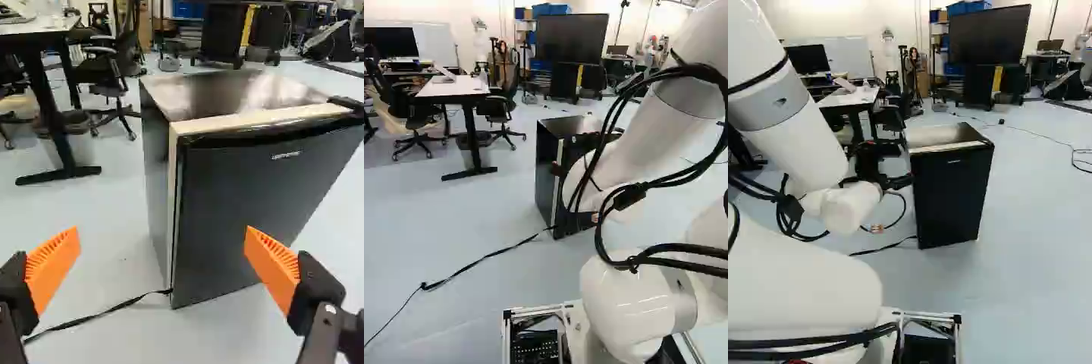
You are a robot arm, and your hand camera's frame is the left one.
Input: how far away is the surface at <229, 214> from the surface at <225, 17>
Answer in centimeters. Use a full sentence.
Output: Going straight from the surface at <225, 17> to the surface at <229, 214> covers 409.9 centimeters.
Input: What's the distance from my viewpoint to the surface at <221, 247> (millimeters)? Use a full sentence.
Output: The surface at <221, 247> is at a depth of 648 millimeters.
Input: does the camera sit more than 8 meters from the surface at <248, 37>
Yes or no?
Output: no
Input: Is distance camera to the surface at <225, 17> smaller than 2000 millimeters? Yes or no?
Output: no
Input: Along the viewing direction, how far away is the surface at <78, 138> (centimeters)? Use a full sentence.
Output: The distance from the camera to the surface at <78, 138> is 134.4 centimeters.
